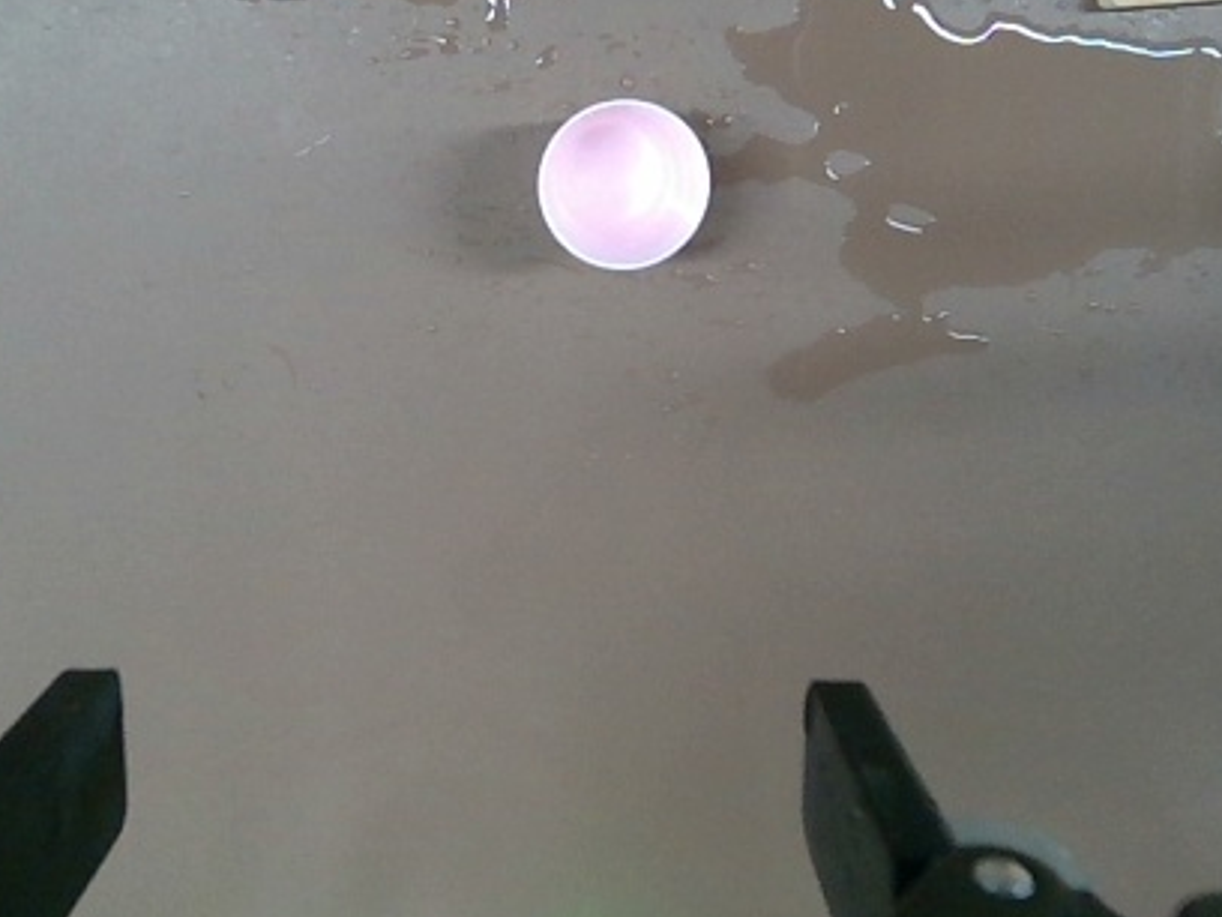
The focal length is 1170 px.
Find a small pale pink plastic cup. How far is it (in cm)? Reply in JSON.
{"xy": [627, 172], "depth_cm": 55.8}
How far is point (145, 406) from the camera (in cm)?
62.4
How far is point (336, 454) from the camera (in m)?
0.630
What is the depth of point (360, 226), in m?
0.607
